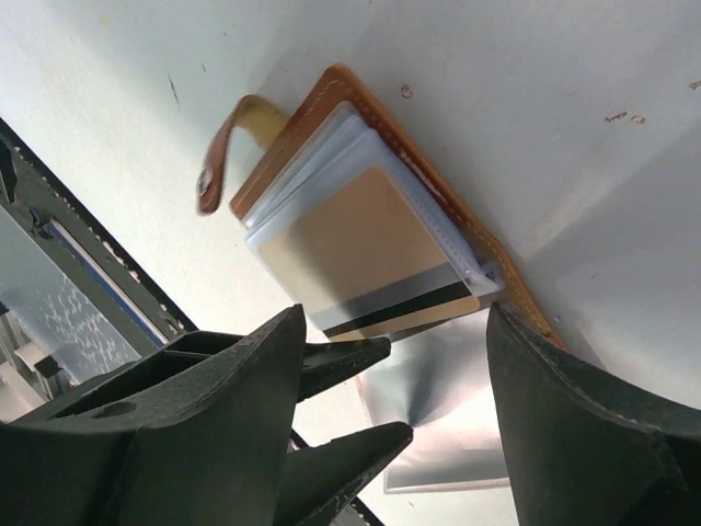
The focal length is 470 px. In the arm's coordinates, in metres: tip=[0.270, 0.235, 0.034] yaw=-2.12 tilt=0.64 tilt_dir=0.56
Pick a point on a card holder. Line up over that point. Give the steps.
Card holder: at (337, 86)
Going straight down, the gripper lands at: (412, 298)
Error right in the image ≈ -0.034 m
Error up in the image ≈ 0.061 m
Image right, in the arm's axes = (cos(yaw), sin(yaw)) = (cos(-2.12), sin(-2.12)) = (-0.522, -0.853)
Image up, in the arm's axes = (-sin(yaw), cos(yaw)) = (0.853, -0.522)
Move = error right × image right + error up × image up = -0.034 × (-0.522, -0.853) + 0.061 × (0.853, -0.522) = (0.070, -0.003) m
Goal = tip + move = (0.270, 0.235) + (0.070, -0.003) = (0.340, 0.232) m
Length of the move = √(0.070² + (-0.003)²) = 0.070 m
Already lined up (within 0.02 m)? 0.070 ≥ 0.02, so no
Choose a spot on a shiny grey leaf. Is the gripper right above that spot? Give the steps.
Shiny grey leaf: at (439, 399)
Going straight down, the gripper lands at: (412, 298)
Error right in the image ≈ 0.006 m
Error up in the image ≈ -0.065 m
Image right, in the arm's axes = (cos(yaw), sin(yaw)) = (cos(-2.12), sin(-2.12)) = (-0.522, -0.853)
Image up, in the arm's axes = (-sin(yaw), cos(yaw)) = (0.853, -0.522)
Move = error right × image right + error up × image up = 0.006 × (-0.522, -0.853) + (-0.065) × (0.853, -0.522) = (-0.059, 0.029) m
Goal = tip + move = (0.270, 0.235) + (-0.059, 0.029) = (0.211, 0.264) m
Length of the move = √((-0.059)² + 0.029²) = 0.066 m
Lined up (within 0.02 m)? 0.066 ≥ 0.02, so no
